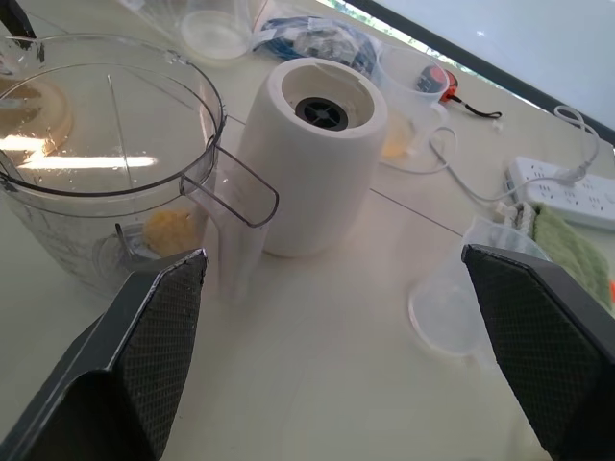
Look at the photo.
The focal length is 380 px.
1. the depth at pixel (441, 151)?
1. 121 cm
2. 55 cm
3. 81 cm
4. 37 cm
2.
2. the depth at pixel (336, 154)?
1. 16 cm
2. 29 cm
2.
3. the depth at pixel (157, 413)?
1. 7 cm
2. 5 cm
1.
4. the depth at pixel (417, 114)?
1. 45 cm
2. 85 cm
1.
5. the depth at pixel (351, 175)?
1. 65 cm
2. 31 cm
2.
